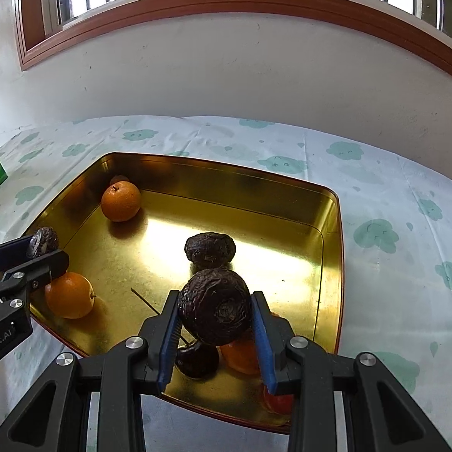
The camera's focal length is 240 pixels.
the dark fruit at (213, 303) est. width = 1.3 inches
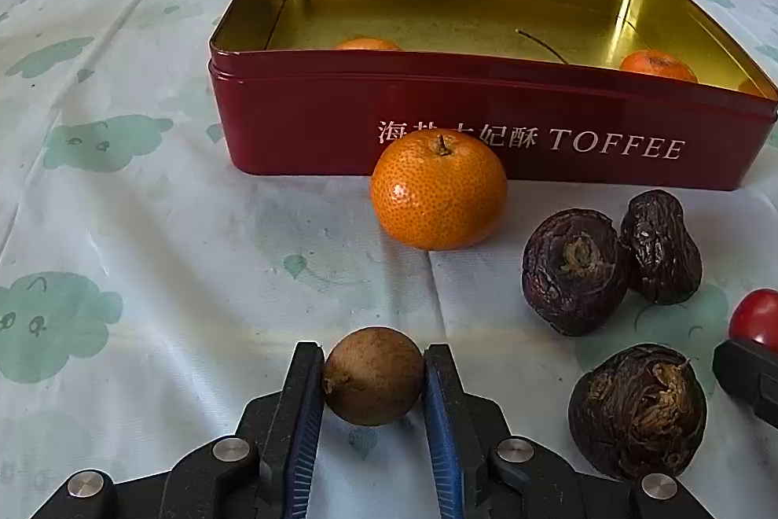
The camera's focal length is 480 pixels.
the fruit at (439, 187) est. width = 1.6 inches
